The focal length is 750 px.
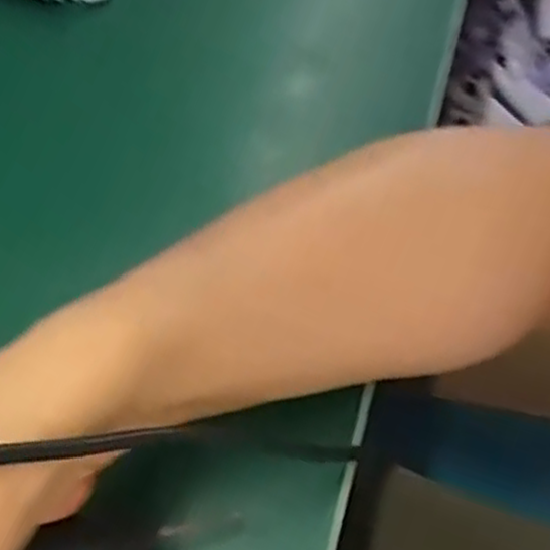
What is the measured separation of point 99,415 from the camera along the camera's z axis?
212 mm

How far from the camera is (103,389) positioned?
0.21 metres

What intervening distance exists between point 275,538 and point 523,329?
135 millimetres

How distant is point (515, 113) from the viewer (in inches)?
43.92

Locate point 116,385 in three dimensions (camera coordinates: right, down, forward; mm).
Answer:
(-46, 32, 215)

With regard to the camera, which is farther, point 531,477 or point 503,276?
point 531,477

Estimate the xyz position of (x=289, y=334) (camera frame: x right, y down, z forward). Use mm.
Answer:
(4, 21, 261)

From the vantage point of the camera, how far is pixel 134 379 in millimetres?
219

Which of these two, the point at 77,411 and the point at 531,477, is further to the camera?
the point at 531,477

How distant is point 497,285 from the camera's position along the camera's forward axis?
1.003ft

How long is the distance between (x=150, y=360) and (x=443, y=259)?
0.13m

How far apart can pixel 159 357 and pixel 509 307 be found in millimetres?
155

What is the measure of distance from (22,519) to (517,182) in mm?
210

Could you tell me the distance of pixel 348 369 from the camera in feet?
0.94

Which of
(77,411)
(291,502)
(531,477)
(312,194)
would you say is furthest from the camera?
(531,477)

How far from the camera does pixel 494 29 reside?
3.569 ft

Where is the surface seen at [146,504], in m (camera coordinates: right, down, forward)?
(-0.051, 0.091, 0.290)

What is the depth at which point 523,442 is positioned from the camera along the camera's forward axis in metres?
1.00

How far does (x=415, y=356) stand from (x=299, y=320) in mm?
63

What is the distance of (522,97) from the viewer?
112.6 cm

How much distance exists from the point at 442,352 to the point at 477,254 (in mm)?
42

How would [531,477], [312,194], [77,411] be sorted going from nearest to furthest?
[77,411], [312,194], [531,477]
